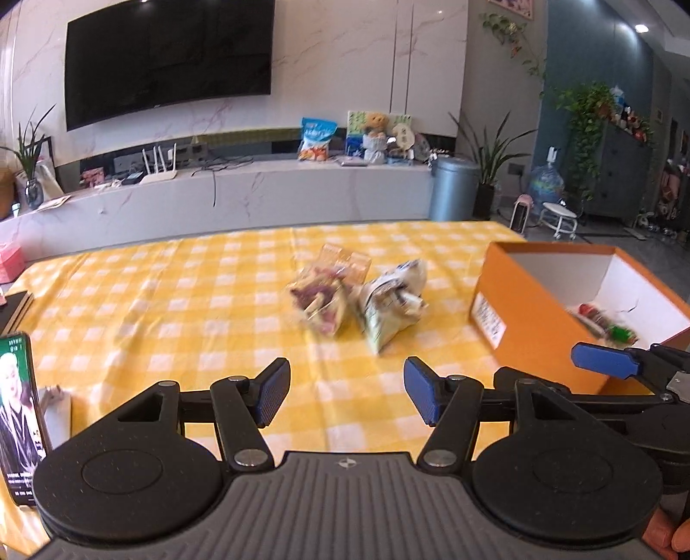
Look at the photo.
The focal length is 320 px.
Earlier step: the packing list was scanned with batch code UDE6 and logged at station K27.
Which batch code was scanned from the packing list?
Batch code UDE6
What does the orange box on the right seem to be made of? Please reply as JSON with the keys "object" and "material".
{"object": "orange box", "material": "cardboard"}
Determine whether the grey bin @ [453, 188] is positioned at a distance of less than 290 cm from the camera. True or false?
true
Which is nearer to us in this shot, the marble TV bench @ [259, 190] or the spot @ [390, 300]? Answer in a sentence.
When the marble TV bench @ [259, 190] and the spot @ [390, 300] are compared by distance to the camera, the closer is the spot @ [390, 300].
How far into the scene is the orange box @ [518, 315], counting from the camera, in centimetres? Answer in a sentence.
From the viewpoint of this photo, the orange box @ [518, 315] is 30 cm away.
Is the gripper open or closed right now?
The gripper is open, with its two fingers spread well apart.
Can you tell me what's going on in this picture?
A black gripper with blue-padded fingers reaches over a table with a yellow checked cloth, where some snack-style packets lie near an open orange box, with a living room and a wall-mounted TV behind.
